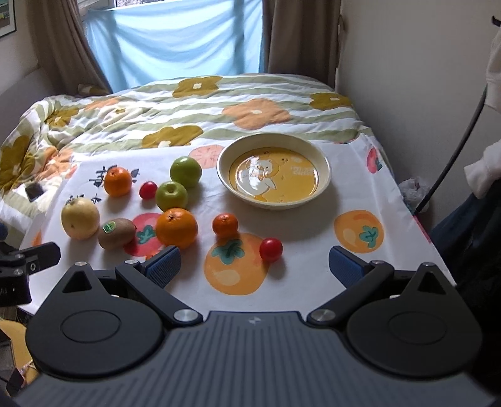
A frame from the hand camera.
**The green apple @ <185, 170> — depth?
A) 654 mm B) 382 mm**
B

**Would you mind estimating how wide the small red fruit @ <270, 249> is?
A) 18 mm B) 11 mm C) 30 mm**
C

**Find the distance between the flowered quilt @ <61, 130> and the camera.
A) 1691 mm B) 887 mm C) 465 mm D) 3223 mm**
B

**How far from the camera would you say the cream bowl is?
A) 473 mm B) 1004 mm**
A

